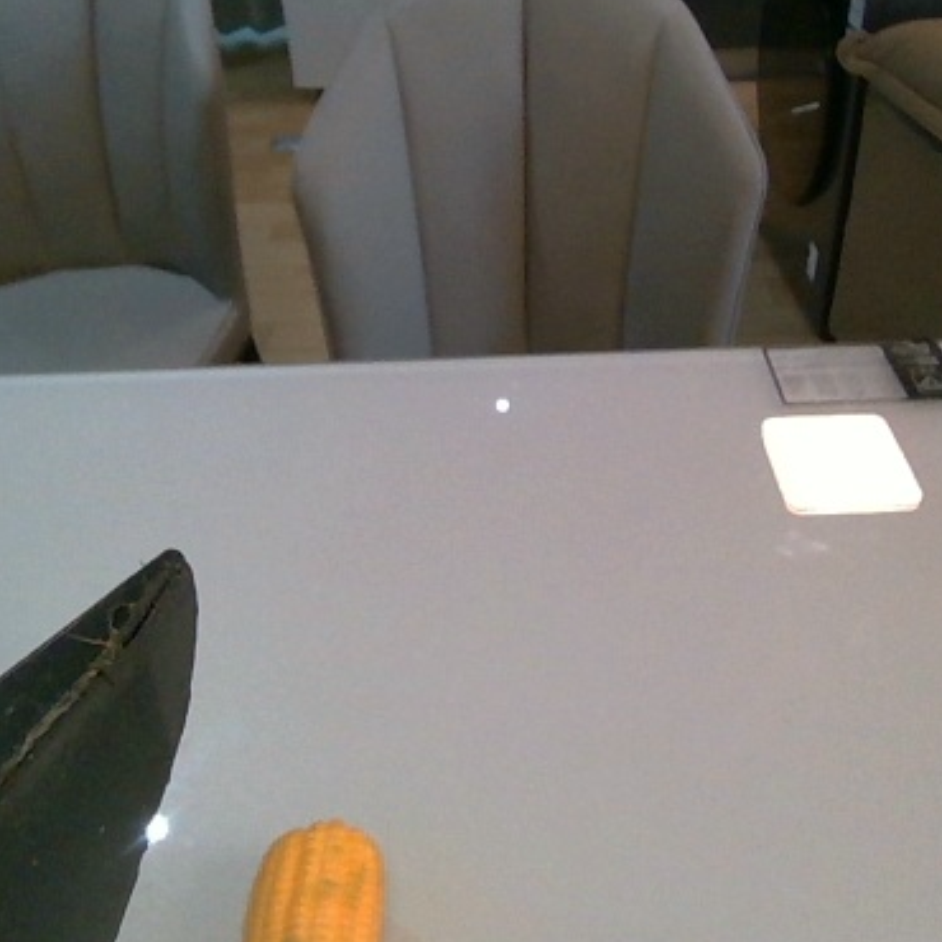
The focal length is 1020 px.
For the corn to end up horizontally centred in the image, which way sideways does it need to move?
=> Right
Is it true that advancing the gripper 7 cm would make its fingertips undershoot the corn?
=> Yes
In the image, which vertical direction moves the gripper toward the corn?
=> Down
